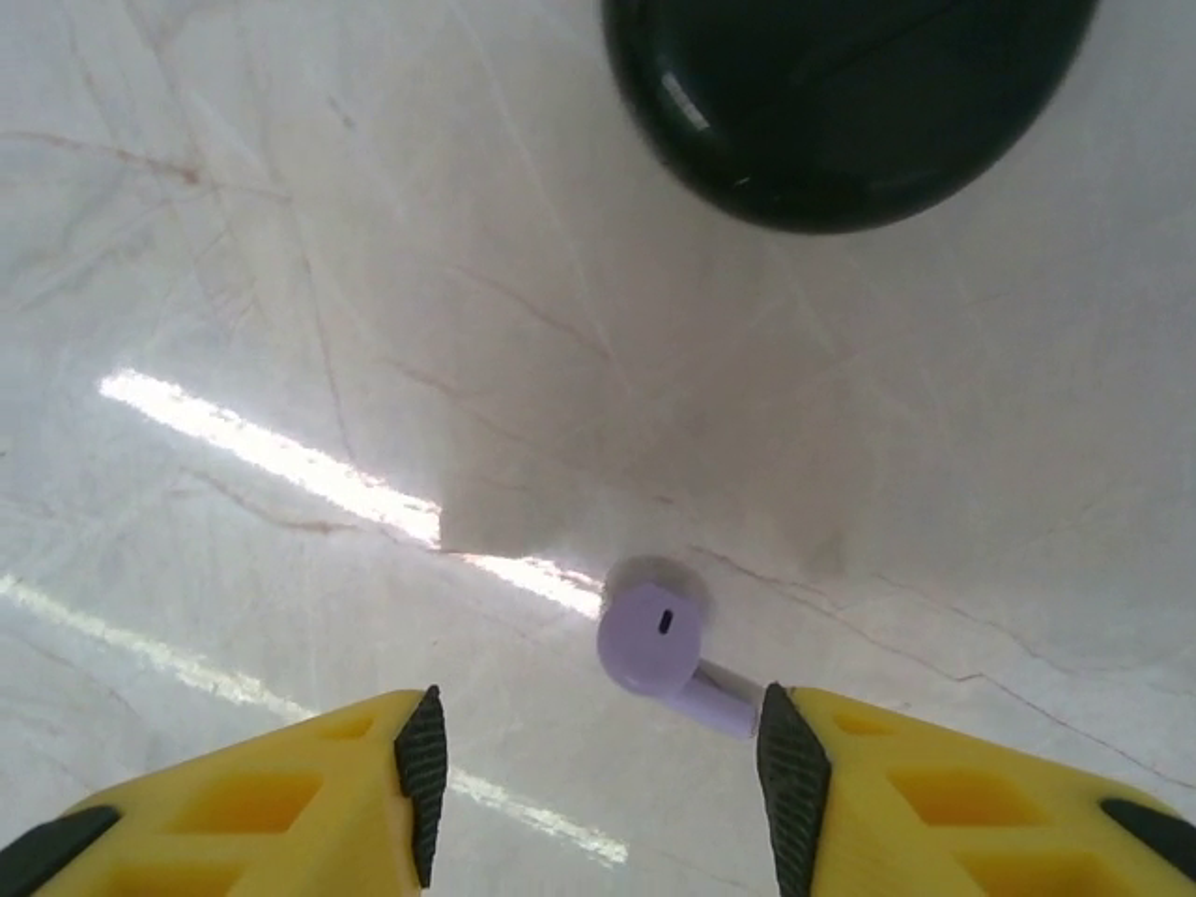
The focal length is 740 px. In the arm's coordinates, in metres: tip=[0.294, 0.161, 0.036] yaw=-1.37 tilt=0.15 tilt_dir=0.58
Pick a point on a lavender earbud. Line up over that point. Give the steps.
Lavender earbud: pixel (653, 641)
Going straight down, the gripper lands at: (607, 637)
Gap right in the picture ≈ 0.007 m
Gap up in the picture ≈ 0.001 m
Picture right, in the arm's axes = (cos(yaw), sin(yaw)) = (cos(-1.37), sin(-1.37)) = (0.199, -0.980)
Picture up, in the arm's axes = (-sin(yaw), cos(yaw)) = (0.980, 0.199)
Move = gap right × picture right + gap up × picture up = 0.007 × (0.199, -0.980) + 0.001 × (0.980, 0.199) = (0.002, -0.007) m
Target = tip + move = (0.294, 0.161) + (0.002, -0.007) = (0.296, 0.154) m
Distance to move = √(0.002² + (-0.007)²) = 0.007 m
Lined up before moving (within 0.02 m)? 0.007 < 0.02, so yes
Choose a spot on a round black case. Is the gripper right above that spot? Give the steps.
Round black case: pixel (845, 94)
Going straight down, the gripper lands at: (607, 637)
Gap right in the picture ≈ 0.025 m
Gap up in the picture ≈ 0.073 m
Picture right, in the arm's axes = (cos(yaw), sin(yaw)) = (cos(-1.37), sin(-1.37)) = (0.199, -0.980)
Picture up, in the arm's axes = (-sin(yaw), cos(yaw)) = (0.980, 0.199)
Move = gap right × picture right + gap up × picture up = 0.025 × (0.199, -0.980) + 0.073 × (0.980, 0.199) = (0.077, -0.010) m
Target = tip + move = (0.294, 0.161) + (0.077, -0.010) = (0.371, 0.151) m
Distance to move = √(0.077² + (-0.010)²) = 0.078 m
Lined up (within 0.02 m)? 0.078 ≥ 0.02, so no
